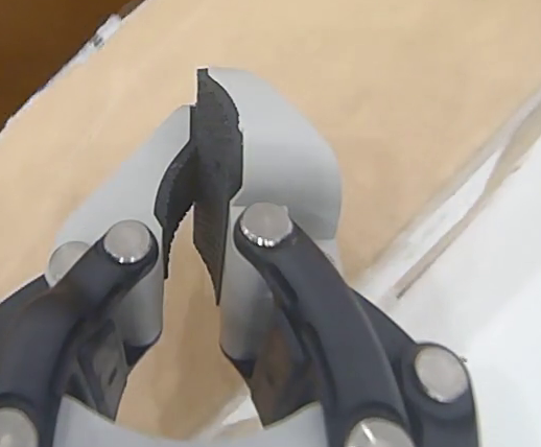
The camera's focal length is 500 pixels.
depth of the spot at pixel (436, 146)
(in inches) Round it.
6 inches.
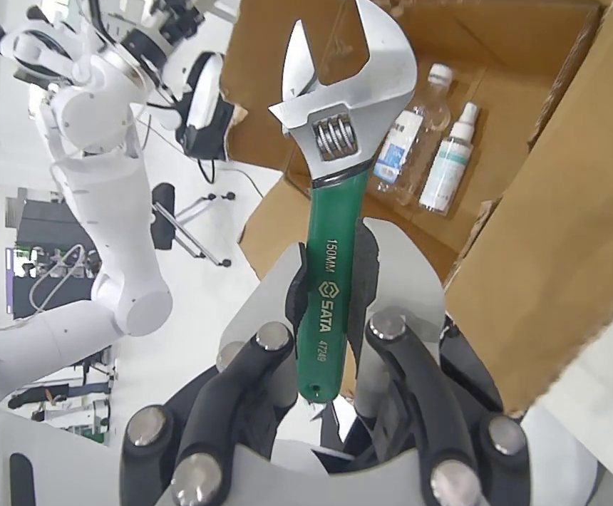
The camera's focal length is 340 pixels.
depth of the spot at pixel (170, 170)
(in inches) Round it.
139 inches.
